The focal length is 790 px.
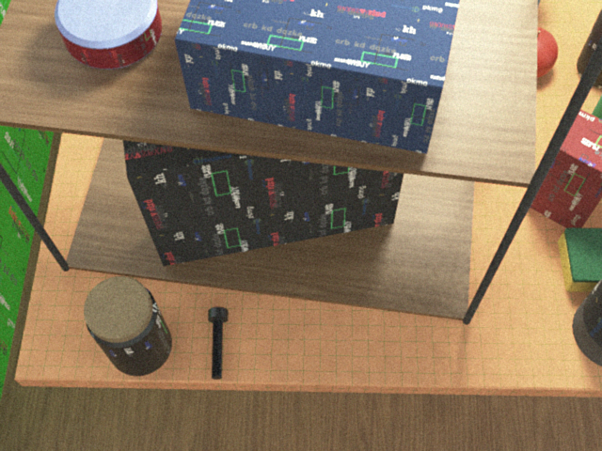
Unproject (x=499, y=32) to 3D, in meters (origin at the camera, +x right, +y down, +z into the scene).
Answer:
(0.171, -0.167, 0.680)

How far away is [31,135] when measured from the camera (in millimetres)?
1705

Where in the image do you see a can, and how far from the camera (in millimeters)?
(108, 30), 641 millimeters

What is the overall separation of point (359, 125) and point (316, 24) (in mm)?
85

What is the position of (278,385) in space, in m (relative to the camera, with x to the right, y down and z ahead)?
(-0.024, 0.175, 0.857)

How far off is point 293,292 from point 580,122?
36.5 cm

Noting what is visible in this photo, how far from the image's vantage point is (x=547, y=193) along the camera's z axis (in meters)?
0.90

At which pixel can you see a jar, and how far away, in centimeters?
(128, 325), 75.4 centimeters

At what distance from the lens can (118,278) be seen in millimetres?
776

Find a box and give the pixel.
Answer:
[574,176]

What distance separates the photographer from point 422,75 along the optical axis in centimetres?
55.2

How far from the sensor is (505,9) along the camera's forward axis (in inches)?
27.22

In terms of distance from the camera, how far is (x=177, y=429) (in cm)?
152.7

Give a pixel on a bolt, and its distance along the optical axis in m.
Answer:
(217, 322), 0.867 m

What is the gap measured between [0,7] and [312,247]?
96.5cm

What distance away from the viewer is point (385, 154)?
2.049ft

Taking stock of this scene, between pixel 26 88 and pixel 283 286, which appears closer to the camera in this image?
pixel 26 88

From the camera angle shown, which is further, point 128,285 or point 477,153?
point 128,285

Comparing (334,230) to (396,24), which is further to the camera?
(334,230)

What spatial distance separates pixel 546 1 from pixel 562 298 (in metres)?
0.45

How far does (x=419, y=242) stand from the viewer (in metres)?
0.92
